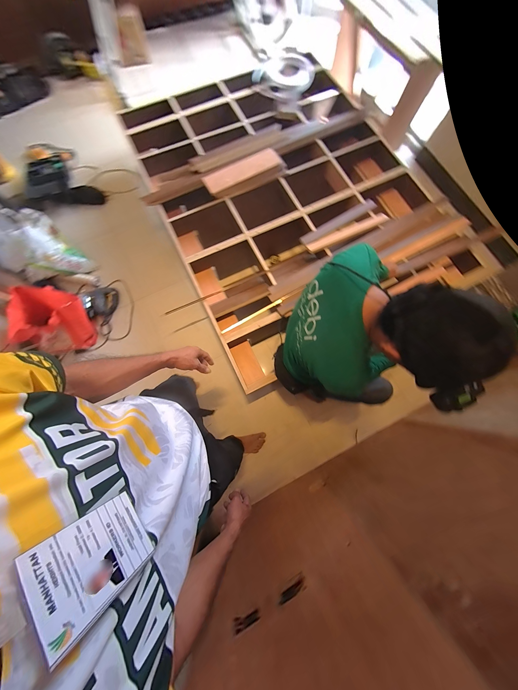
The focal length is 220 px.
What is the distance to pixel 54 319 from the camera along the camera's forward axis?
1.246 metres

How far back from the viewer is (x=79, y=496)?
175 mm

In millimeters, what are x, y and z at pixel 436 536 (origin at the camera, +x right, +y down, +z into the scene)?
(454, 490, 569)

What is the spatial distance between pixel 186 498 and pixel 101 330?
4.945 feet

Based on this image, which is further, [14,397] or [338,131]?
[338,131]

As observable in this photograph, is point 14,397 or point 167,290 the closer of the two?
point 14,397

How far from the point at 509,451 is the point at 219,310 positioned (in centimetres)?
126.7

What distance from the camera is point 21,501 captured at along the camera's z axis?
14.5 centimetres

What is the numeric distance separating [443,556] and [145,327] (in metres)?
1.676

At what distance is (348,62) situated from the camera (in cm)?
151.9

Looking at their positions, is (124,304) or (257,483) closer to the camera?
(257,483)

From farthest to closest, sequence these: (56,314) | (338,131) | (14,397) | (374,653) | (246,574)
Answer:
1. (338,131)
2. (56,314)
3. (246,574)
4. (374,653)
5. (14,397)

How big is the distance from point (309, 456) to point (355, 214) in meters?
1.467

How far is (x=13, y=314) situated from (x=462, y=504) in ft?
6.866

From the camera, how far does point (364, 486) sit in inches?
34.75

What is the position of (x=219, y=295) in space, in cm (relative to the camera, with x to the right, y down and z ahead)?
(-23.9, -30.3, 134.7)

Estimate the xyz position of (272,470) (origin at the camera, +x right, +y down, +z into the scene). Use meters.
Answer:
(0.078, 0.748, 1.323)

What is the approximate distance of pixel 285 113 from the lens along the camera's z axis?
147.0cm

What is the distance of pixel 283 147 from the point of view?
1.427m

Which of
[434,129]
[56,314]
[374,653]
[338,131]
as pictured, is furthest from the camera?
[434,129]

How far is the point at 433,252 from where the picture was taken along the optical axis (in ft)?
3.819

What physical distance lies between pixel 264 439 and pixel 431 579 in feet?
3.015

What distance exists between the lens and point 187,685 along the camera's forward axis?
1.711 feet
